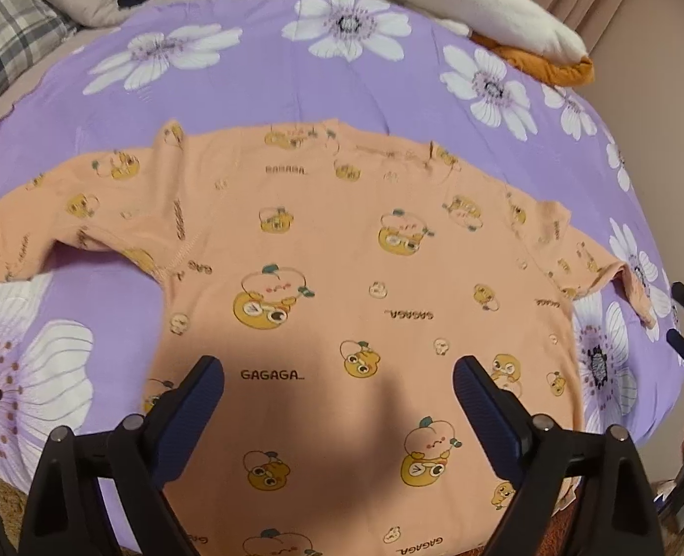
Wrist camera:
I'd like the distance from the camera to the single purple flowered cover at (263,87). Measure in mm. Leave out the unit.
296
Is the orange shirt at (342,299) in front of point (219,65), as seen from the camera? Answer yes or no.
Yes
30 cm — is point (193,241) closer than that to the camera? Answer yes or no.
Yes
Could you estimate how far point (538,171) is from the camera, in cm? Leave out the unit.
37.8
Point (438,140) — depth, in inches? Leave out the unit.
12.7
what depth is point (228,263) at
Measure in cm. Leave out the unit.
18.4
